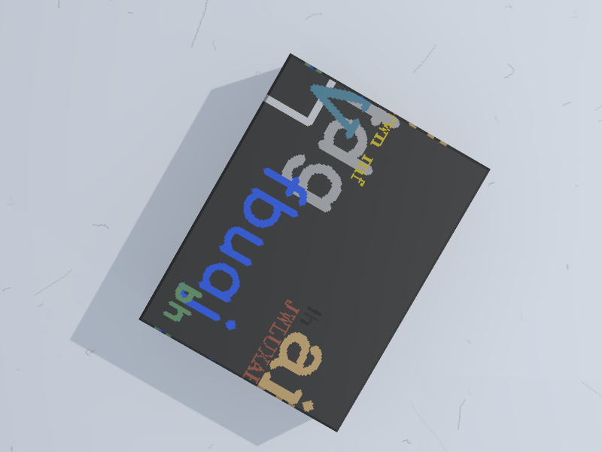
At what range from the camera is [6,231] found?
0.302 metres

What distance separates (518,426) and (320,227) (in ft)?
0.297

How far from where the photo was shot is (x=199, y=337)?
274mm

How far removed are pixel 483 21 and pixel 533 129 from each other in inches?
1.39

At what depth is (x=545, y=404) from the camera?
30.4cm

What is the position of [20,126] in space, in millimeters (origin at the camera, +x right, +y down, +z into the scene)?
(-83, -29, 300)

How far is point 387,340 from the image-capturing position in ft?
0.899

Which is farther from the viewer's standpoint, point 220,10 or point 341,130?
point 220,10

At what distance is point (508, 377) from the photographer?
30.4cm

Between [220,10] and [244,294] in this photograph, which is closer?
[244,294]

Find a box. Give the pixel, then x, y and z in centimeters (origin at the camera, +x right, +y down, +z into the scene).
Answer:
[314, 242], at (0.4, 0.5, 27.3)

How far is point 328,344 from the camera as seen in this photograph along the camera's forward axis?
10.79 inches

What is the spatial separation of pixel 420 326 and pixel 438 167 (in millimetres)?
55

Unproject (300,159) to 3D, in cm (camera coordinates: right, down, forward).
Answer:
(0.0, -1.8, 27.1)

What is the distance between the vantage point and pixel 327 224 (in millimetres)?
272

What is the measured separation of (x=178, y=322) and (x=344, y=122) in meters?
0.070

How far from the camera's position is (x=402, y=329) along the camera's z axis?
0.994 ft
